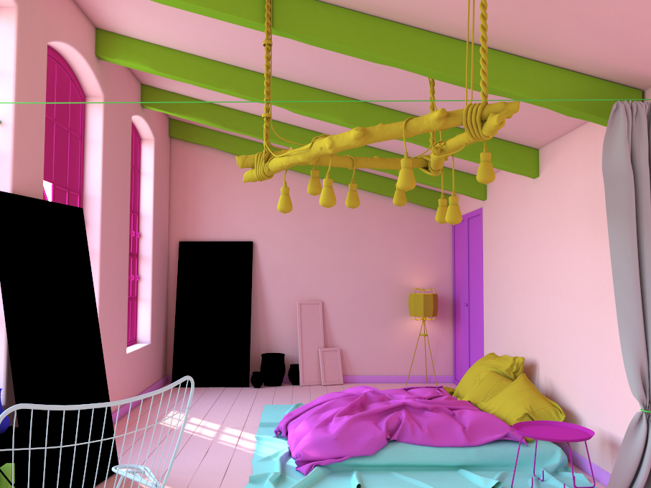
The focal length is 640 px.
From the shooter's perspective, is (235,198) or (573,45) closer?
(573,45)

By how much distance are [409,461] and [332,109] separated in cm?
342

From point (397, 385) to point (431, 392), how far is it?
2914 mm

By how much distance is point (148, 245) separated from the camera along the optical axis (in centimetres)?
891

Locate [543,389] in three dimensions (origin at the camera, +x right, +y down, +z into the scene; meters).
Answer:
(2.15, 1.43, 6.31)

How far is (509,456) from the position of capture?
5.40 meters

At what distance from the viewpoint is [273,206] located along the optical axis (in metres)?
10.1

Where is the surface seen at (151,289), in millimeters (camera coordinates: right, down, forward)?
(-2444, 639, 8882)

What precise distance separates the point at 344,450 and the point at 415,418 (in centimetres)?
76

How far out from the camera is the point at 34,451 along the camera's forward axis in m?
4.20

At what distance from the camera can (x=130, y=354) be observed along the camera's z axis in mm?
7756

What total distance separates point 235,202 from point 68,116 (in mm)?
3992

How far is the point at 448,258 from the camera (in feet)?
33.2

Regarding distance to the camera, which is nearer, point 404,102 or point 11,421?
point 11,421

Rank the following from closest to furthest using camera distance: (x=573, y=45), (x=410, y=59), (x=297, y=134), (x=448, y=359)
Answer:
(x=573, y=45), (x=410, y=59), (x=297, y=134), (x=448, y=359)

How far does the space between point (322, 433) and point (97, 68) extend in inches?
166

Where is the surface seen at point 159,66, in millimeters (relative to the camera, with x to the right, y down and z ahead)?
(-1670, -1789, 6387)

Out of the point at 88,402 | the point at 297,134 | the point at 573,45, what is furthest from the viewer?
the point at 297,134

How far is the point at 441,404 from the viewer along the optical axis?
6.08m

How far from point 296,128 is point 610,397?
498 cm

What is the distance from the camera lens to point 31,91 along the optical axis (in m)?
4.88

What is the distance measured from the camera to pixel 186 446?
6.06m

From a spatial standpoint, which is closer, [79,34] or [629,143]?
[629,143]
